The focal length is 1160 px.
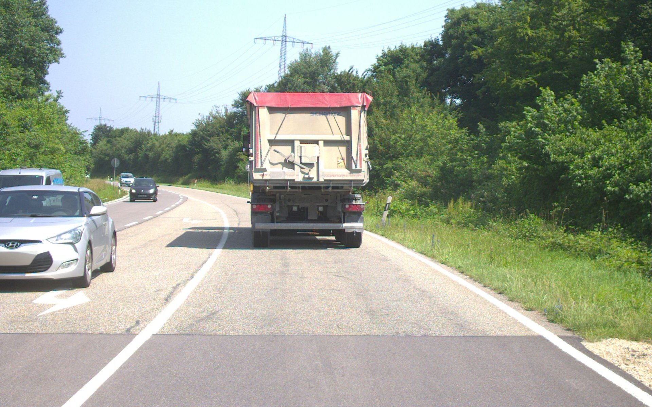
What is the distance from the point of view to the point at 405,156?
2512 inches

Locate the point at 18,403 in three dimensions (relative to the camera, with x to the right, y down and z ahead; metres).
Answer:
(-2.09, 1.39, 7.96)

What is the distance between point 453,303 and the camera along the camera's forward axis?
14.5m

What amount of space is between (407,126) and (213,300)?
5148 centimetres

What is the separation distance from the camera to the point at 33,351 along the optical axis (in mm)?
10216

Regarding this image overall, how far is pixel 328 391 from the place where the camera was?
27.4ft

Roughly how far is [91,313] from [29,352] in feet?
9.41

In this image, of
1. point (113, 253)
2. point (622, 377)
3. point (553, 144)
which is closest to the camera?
point (622, 377)

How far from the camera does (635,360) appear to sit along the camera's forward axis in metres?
10.2

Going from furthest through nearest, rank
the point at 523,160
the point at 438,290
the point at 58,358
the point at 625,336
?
the point at 523,160, the point at 438,290, the point at 625,336, the point at 58,358

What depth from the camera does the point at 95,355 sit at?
1009 centimetres

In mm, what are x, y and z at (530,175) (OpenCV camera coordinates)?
(6595, -760, 37144)

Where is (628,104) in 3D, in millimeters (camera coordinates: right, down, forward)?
(8433, -2605, 32260)

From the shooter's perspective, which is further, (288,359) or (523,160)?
(523,160)

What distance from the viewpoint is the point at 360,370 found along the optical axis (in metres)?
9.26

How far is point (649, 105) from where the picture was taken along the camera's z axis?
32738 millimetres

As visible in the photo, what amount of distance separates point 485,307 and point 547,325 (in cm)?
172

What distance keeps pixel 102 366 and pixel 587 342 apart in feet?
15.1

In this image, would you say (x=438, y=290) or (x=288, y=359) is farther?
(x=438, y=290)

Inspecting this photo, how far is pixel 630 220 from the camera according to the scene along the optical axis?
26438mm

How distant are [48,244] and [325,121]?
9.45 metres

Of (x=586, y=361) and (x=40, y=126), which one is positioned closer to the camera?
(x=586, y=361)

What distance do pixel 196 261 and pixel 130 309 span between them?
24.8 ft
